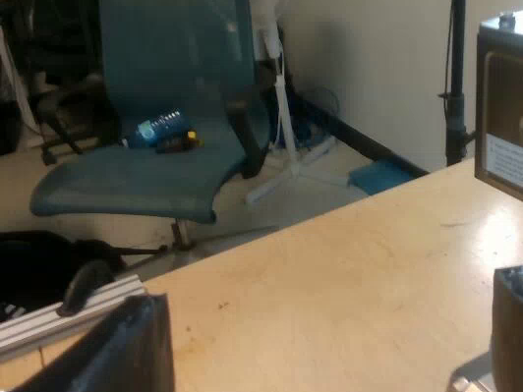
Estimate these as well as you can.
**Question:** Could you tell me how long the bottle at <151, 132> is in the real world?
[a] 0.07 meters
[b] 0.04 meters
[c] 0.19 meters
[d] 0.12 meters
**Answer:** [c] 0.19 meters

**Question:** Would the bottle at <151, 132> go between two walls 0.042 meters apart?
[a] Yes
[b] No
**Answer:** [b] No

**Question:** Give me the range from the camera to the bottle at <151, 132>.
[a] 3.64 meters
[b] 1.69 meters
[c] 7.84 meters
**Answer:** [b] 1.69 meters

